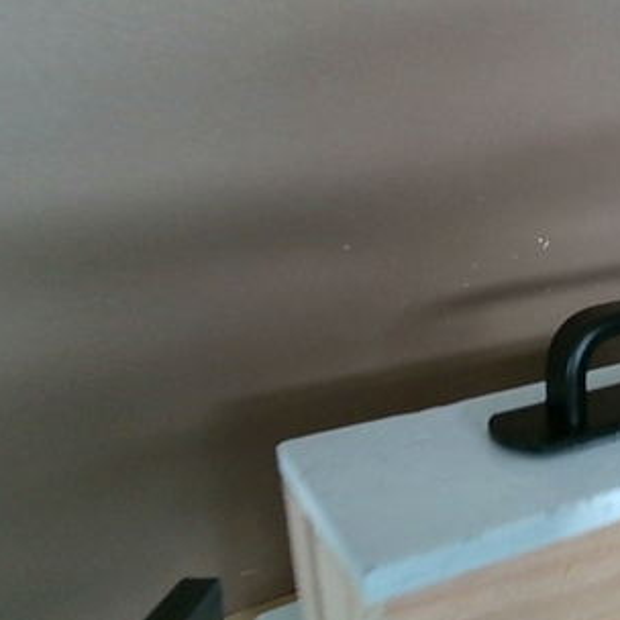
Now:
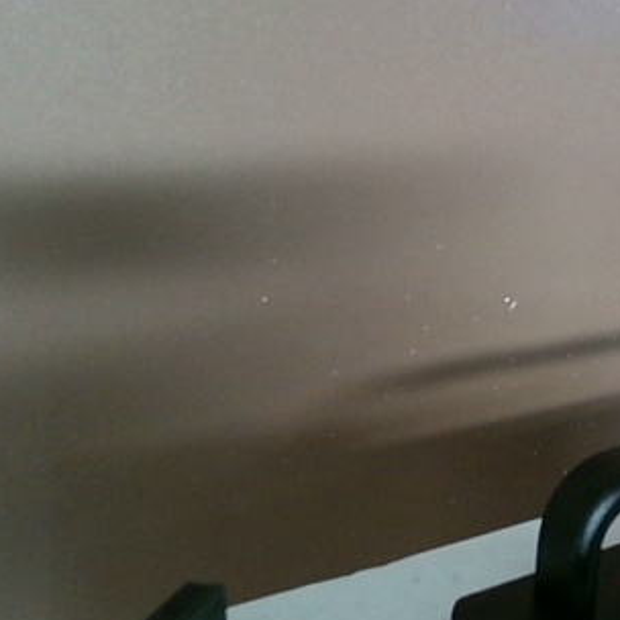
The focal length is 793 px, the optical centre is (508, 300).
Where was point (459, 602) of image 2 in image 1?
[494, 416]
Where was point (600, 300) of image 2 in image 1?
out of view
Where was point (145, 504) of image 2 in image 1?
[269, 405]
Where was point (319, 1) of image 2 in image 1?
[370, 10]
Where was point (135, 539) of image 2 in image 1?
[264, 432]
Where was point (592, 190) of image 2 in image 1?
[605, 142]
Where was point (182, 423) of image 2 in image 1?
[292, 342]
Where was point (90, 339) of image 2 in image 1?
[223, 279]
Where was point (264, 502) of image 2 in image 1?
[357, 405]
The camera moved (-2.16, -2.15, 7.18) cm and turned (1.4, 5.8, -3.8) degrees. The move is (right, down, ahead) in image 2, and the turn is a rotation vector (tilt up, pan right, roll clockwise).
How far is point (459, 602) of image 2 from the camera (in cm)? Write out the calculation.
Same point in image 1: (494, 416)
Lens distortion: small
Corrected for the turn = (494, 416) rotated by (-1.4, -5.8, 3.8) degrees = (405, 433)
Shift in y = 433 − 602 = -169 px
Pixels from centre = 433 − 300 = 133 px
Depth = (focal length × move down − pixels from centre × move ahead) / shift = (793 × (-2.15) − 133 × 7.18) / (-169) = (-1704.95 − 954.94) / (-169) = -2659.89 / (-169) = 15.7 cm
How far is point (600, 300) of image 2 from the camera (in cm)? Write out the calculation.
Same point in image 1: out of view, so can't triangulate
Depth ≈ 34.9 cm
